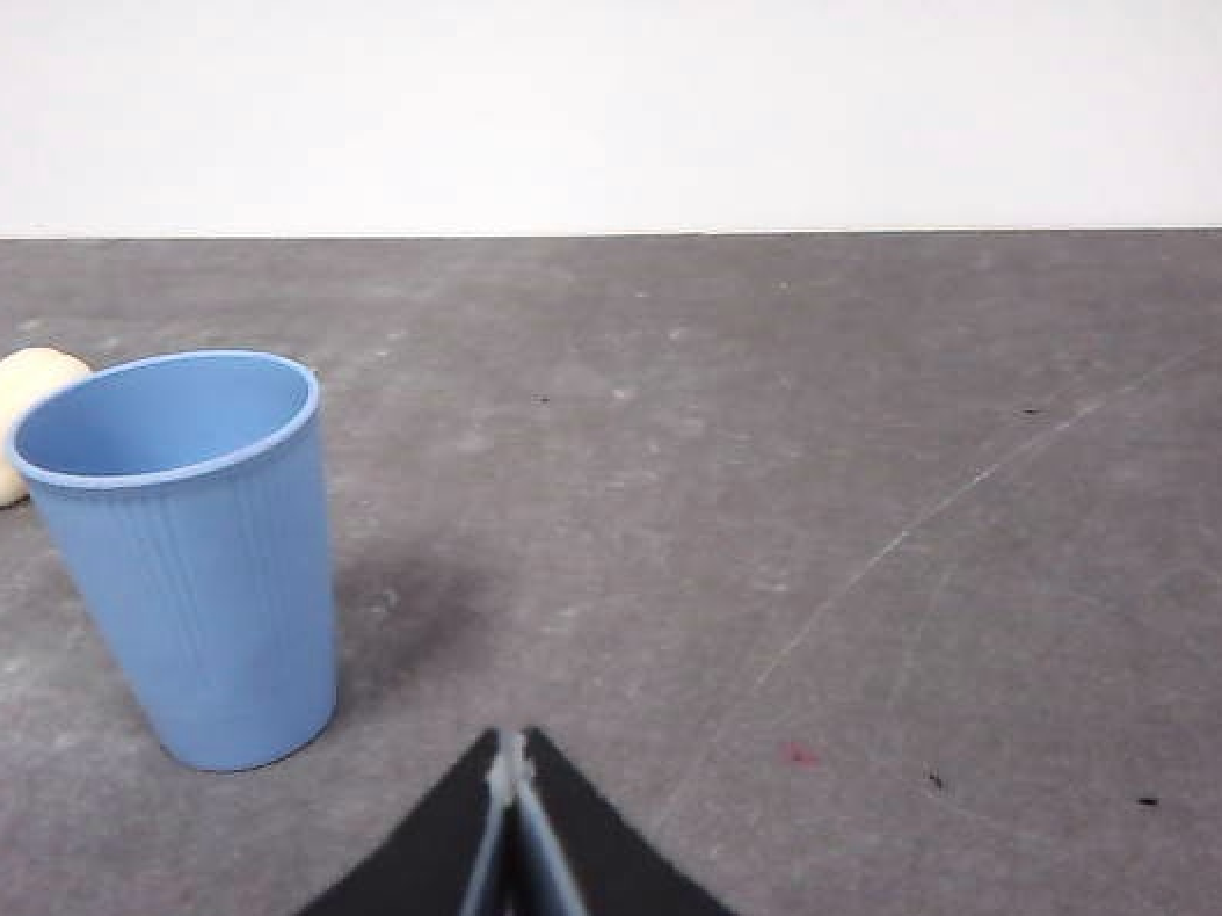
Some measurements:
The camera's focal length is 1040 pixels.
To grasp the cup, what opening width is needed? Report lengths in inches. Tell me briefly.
About 2.8 inches across.
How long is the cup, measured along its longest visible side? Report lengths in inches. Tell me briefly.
I'd put the cup at 4.8 inches.
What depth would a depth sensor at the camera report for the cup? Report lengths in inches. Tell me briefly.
Roughly 11.3 inches.
